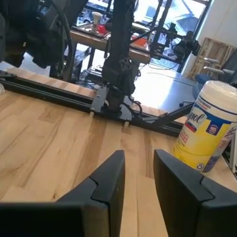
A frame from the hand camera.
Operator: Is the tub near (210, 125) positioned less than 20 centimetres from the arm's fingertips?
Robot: No.
